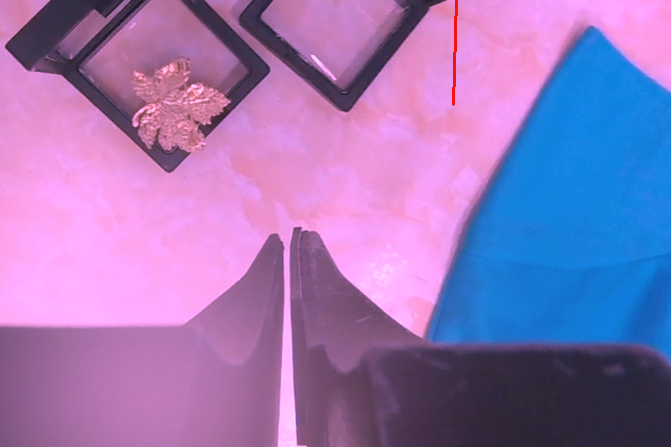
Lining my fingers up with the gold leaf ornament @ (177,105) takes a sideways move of 5.4cm to the left.
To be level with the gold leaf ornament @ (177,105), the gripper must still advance 9.8cm.
